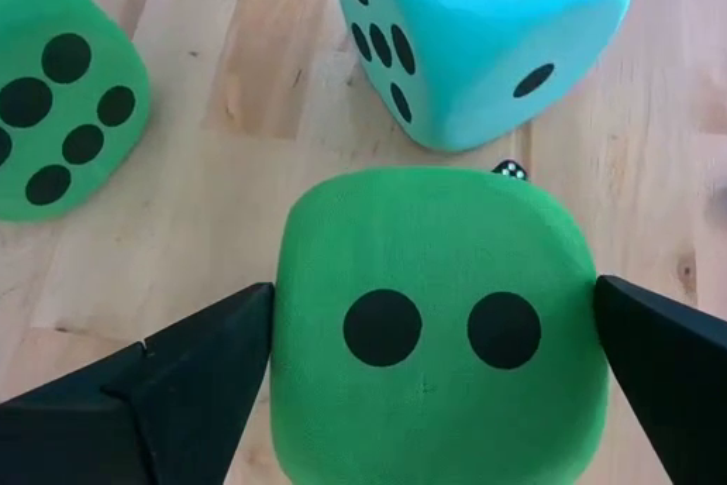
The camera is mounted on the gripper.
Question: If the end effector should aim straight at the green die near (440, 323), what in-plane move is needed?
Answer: Roughly 2 millimeters left and 0 millimeters down.

